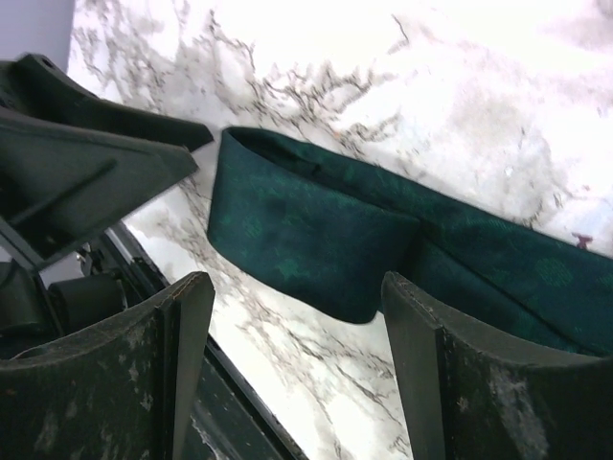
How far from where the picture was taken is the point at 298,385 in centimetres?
25.2

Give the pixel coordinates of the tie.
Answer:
[306,220]

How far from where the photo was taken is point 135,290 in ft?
1.225

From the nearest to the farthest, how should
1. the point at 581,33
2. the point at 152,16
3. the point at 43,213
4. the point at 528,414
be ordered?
the point at 528,414 → the point at 581,33 → the point at 43,213 → the point at 152,16

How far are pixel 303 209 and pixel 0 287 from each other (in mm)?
276

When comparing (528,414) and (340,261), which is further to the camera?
(340,261)

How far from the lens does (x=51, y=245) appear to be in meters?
0.167

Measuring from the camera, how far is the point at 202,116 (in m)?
0.285

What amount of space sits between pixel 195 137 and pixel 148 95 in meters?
0.111

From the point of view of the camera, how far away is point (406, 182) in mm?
185

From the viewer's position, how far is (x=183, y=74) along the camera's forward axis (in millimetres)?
295

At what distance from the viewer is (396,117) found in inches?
7.37

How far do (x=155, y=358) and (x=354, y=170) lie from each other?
139 millimetres

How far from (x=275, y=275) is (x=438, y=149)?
9.7cm

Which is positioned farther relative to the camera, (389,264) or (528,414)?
(389,264)

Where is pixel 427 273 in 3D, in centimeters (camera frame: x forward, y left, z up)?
(17.9, -5.6, -2.0)

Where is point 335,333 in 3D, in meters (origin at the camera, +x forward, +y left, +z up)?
(0.226, -0.016, -0.061)

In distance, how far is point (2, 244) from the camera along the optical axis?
15.7cm
